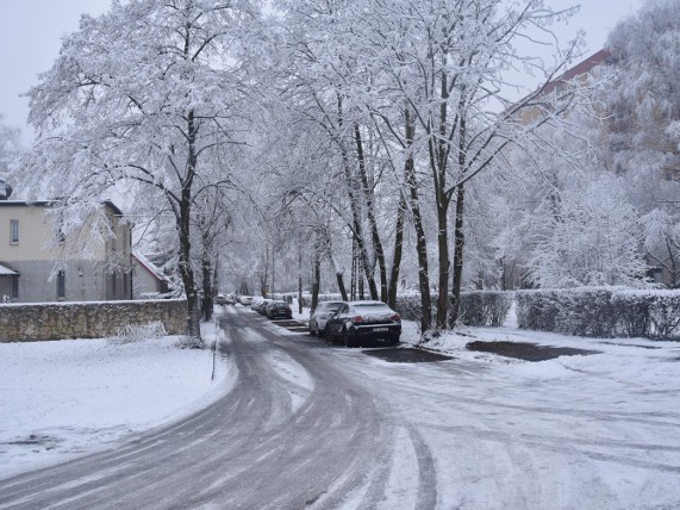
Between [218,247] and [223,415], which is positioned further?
[218,247]

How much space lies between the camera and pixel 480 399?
9067 mm

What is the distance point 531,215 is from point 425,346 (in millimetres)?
16581

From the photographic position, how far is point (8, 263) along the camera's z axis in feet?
109

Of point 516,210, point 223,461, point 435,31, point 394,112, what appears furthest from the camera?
point 516,210

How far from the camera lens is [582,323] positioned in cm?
1775

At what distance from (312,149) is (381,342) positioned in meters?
8.06

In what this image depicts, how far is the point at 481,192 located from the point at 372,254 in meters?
5.53

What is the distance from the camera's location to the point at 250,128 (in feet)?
61.5

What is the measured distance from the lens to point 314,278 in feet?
123

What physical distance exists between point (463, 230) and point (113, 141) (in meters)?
13.3

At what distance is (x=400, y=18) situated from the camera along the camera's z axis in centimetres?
1702

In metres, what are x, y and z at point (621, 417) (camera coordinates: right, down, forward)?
(3.46, 2.00, 7.23)

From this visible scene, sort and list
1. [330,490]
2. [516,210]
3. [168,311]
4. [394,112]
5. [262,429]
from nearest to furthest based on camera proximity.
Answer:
[330,490] < [262,429] < [394,112] < [168,311] < [516,210]

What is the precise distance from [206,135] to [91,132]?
134 inches

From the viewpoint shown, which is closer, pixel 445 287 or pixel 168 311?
pixel 445 287

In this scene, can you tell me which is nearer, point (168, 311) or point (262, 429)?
point (262, 429)

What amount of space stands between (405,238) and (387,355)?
9078mm

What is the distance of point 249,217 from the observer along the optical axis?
20.0m

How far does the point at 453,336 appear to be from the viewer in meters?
18.0

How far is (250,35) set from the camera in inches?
690

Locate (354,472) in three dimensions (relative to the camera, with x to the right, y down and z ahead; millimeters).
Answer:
(132, 2005, 5452)

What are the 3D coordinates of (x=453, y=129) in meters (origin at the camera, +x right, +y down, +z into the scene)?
(3.46, -3.85, 18.06)
